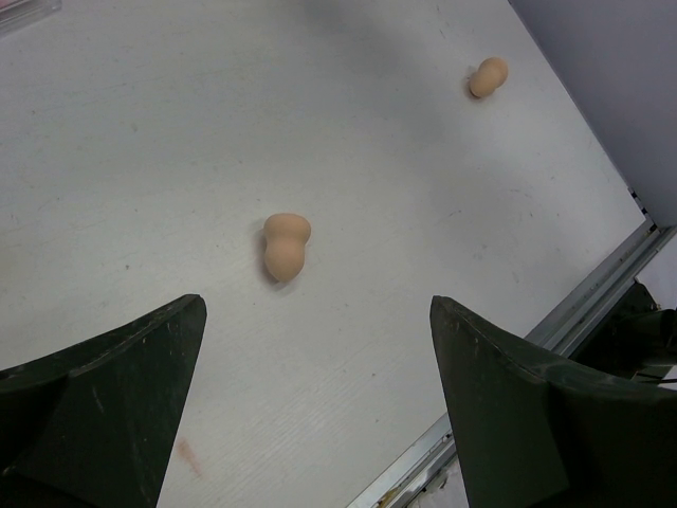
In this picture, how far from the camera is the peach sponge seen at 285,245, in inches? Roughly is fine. 13
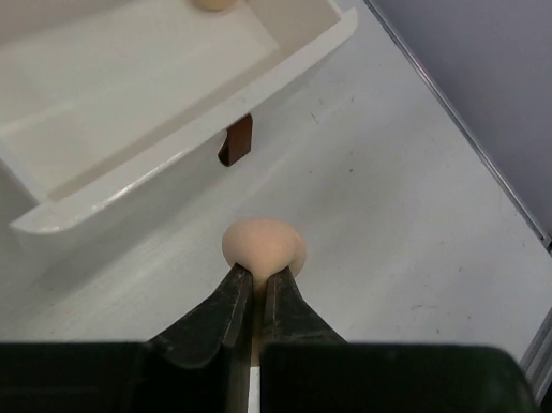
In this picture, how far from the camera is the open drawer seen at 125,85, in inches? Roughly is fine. 12
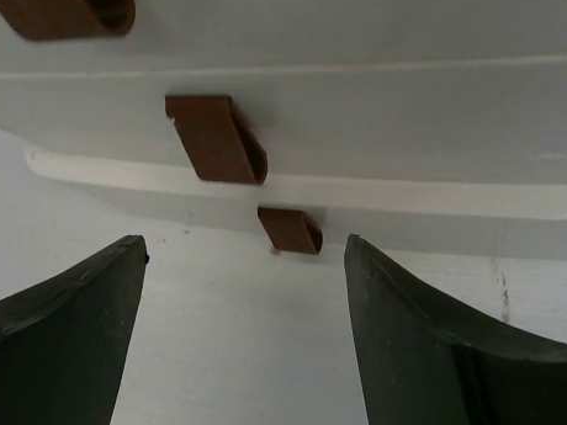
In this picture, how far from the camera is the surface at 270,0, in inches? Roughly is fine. 3
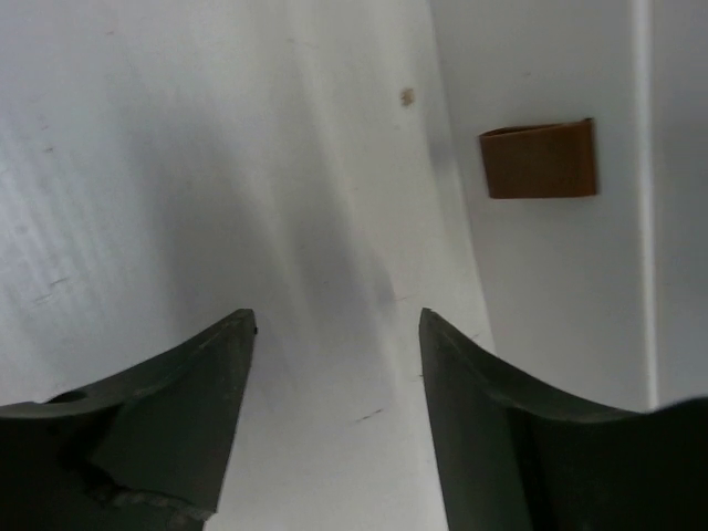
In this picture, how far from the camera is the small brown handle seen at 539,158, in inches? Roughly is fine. 5
